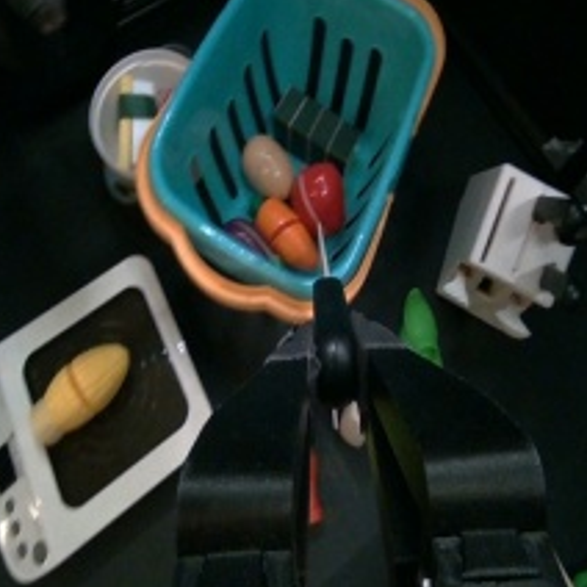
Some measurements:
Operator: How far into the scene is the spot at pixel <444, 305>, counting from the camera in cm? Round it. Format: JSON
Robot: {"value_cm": 42}
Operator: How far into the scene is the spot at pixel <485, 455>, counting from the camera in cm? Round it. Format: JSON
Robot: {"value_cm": 7}
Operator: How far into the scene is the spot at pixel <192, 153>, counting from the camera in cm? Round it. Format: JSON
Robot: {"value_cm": 36}
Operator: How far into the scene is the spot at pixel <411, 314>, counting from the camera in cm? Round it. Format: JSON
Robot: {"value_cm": 40}
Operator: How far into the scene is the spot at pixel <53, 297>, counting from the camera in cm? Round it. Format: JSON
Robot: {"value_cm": 42}
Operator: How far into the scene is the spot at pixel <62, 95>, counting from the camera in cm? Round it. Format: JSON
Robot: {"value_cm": 48}
